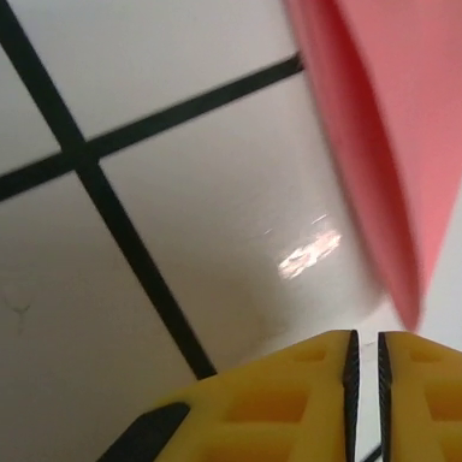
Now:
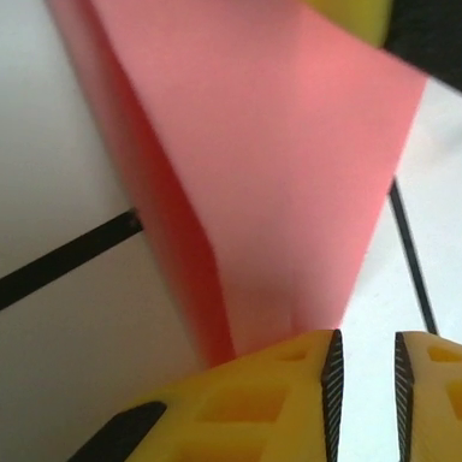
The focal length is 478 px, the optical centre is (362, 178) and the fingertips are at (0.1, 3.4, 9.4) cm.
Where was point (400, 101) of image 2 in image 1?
out of view
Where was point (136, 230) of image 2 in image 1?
[298, 70]
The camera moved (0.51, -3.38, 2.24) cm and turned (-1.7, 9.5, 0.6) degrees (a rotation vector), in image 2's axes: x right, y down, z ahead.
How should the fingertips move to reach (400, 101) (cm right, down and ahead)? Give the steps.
Same point in image 1: out of view, so can't triangulate
Depth: about 11.4 cm
Right of the camera = (x - centre x) * depth / focal length = (400 - 362) * 11.4 / 478 = 0.9 cm
Down from the camera = (y - centre y) * depth / focal length = (101 - 178) * 11.4 / 478 = -1.8 cm
From the fingertips = (right, down, depth) - fingertips = (0.9, -1.8, 11.4) - (0.1, 3.4, 9.4) = (0.8, -5.2, 2.0) cm
Would closing now pinch that exact spot? no
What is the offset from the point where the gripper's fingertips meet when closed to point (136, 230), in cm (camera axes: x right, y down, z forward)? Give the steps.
Same point in image 1: (298, 70)
Lens distortion: small
With the camera's turn undone = (298, 70) rotated by (1.7, -9.5, -0.6) degrees = (213, 52)
Shift in y = 52 - 230 = -178 px
Pixels from centre = 52 - 178 = -126 px
Depth = (focal length * move down - pixels from centre * move ahead) / shift = (478 * (-3.38) - (-126) * 2.24) / (-178) = (-1615.64 - (-282.24)) / (-178) = -1333.4 / (-178) = 7.5 cm
Right of the camera = (x - centre x) * depth / focal length = (136 - 362) * 7.5 / 478 = -3.5 cm
Down from the camera = (y - centre y) * depth / focal length = (230 - 178) * 7.5 / 478 = 0.8 cm
From the fingertips = (right, down, depth) - fingertips = (-3.5, 0.8, 7.5) - (0.1, 3.4, 9.4) = (-3.6, -2.6, -1.9) cm
Would closing now pinch that exact spot? no
